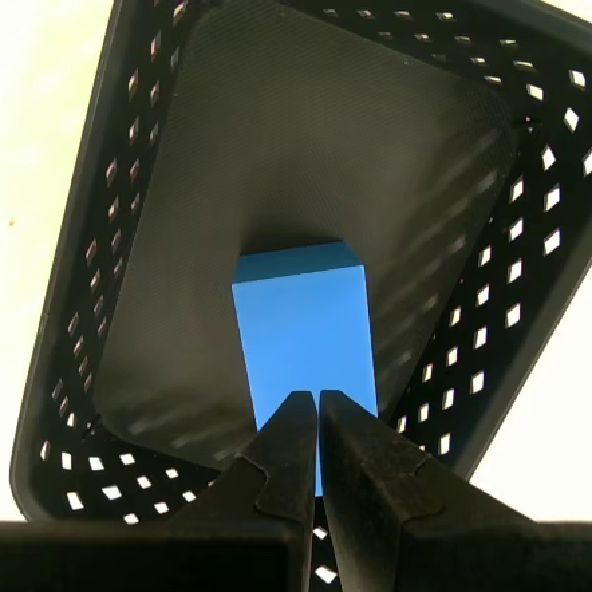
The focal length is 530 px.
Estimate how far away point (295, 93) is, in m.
0.180
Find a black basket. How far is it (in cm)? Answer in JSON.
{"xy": [462, 139], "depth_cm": 18.4}
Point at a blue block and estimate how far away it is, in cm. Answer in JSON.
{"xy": [302, 307], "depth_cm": 15.9}
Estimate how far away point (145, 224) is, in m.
0.194
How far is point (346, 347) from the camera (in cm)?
16.1
